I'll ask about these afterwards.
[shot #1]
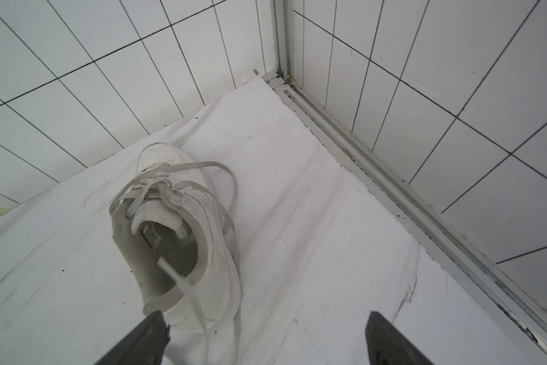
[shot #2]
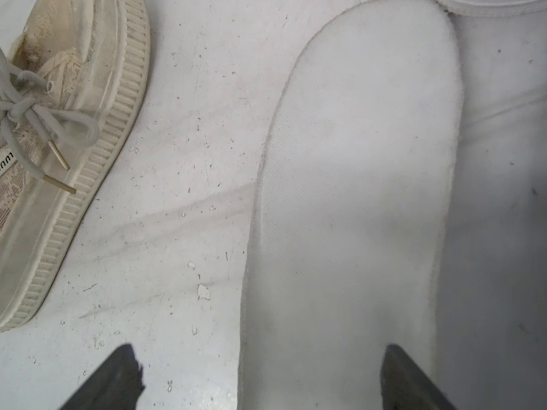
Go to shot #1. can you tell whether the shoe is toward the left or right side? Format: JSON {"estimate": "left"}
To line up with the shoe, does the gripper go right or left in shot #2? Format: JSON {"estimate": "left"}
